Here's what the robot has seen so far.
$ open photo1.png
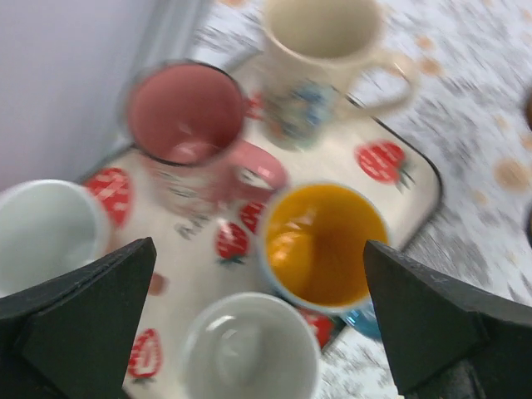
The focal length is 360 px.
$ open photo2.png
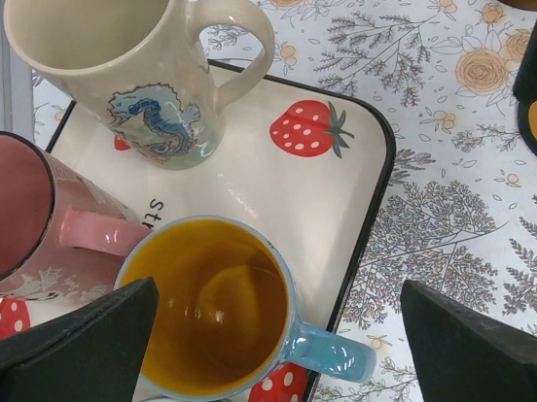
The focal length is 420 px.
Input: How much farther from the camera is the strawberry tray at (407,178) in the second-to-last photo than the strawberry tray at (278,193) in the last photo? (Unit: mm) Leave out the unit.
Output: 52
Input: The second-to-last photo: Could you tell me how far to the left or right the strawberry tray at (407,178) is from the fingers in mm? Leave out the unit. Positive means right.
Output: 153
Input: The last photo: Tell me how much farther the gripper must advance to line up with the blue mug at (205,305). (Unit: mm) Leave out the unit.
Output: 72
